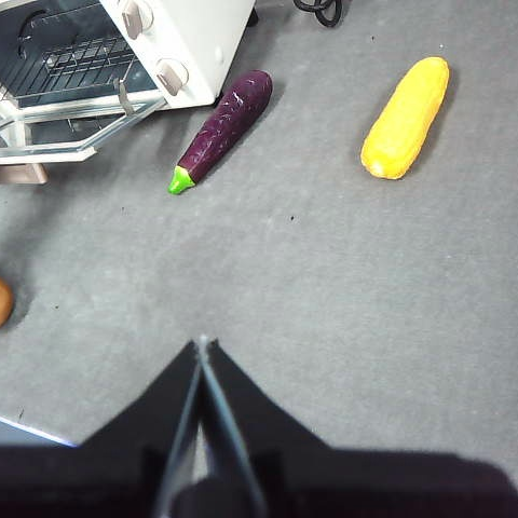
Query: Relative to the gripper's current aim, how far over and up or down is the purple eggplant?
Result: Approximately 1.5cm to the right and 1.1cm up.
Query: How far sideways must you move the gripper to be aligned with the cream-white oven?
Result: My estimate is 1.7cm to the left.
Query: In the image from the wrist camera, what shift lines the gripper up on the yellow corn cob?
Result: About 17.0cm to the right and 3.3cm up.
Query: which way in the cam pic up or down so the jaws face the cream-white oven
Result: Up, as the camera sees it.
